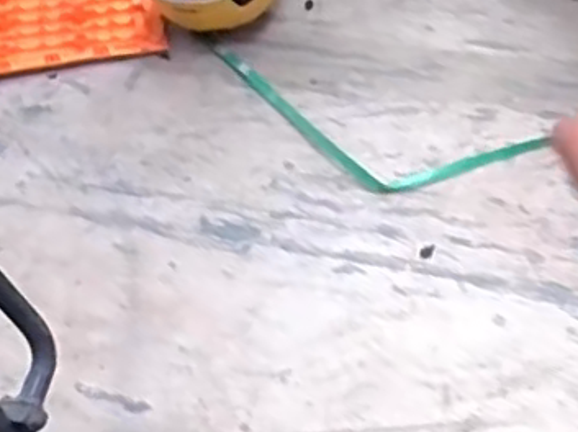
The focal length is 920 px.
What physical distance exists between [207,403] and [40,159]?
1.578 ft

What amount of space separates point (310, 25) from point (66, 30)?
1.395 feet

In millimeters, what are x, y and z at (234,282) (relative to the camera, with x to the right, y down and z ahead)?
(-70, 85, 1187)

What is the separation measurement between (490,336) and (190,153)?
50.3cm

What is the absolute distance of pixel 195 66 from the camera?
1485 millimetres

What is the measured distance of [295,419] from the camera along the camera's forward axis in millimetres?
1052

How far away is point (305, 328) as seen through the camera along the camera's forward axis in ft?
3.727

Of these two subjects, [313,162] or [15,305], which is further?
[313,162]

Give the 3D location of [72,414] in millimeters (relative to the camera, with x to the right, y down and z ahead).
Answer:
(-249, 229, 1056)

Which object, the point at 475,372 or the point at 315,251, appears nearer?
the point at 475,372

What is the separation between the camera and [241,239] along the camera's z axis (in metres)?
1.227

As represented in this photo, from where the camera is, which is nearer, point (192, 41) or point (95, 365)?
point (95, 365)

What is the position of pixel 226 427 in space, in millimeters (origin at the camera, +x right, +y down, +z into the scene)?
(-70, 237, 1044)

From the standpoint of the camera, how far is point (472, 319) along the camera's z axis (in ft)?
3.706

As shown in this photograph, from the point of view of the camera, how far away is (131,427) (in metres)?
1.053

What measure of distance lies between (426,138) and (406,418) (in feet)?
1.406

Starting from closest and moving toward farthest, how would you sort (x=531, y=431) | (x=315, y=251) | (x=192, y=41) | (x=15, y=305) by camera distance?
(x=15, y=305)
(x=531, y=431)
(x=315, y=251)
(x=192, y=41)

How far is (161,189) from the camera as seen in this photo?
4.224 feet

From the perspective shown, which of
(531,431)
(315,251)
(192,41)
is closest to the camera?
(531,431)

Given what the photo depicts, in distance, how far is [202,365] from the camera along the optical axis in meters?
1.103

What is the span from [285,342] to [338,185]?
27.1 cm

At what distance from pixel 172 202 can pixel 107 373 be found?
0.906 ft

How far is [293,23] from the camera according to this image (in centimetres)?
160.1
